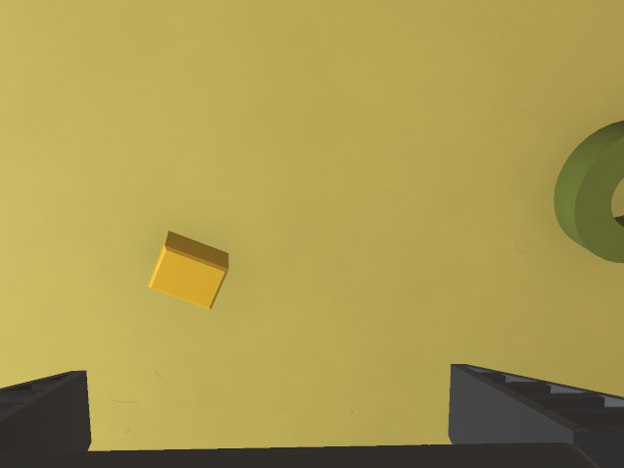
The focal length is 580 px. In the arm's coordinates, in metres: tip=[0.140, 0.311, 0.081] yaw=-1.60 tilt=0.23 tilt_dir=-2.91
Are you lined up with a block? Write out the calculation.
Block: pixel (189, 270)
Going straight down, the gripper lands at: (244, 182)
Error right in the image ≈ -0.027 m
Error up in the image ≈ -0.035 m
Image right, in the arm's axes = (cos(yaw), sin(yaw)) = (cos(-1.60), sin(-1.60)) = (-0.029, -1.000)
Image up, in the arm's axes = (-sin(yaw), cos(yaw)) = (1.000, -0.029)
Move = error right * image right + error up * image up = -0.027 * (-0.029, -1.000) + (-0.035) * (1.000, -0.029) = (-0.034, 0.028) m
Target = tip + move = (0.140, 0.311) + (-0.034, 0.028) = (0.106, 0.339) m
Length of the move = sqrt((-0.034)^2 + 0.028^2) = 0.044 m
Lined up (within 0.02 m)? 0.044 >= 0.02, so no
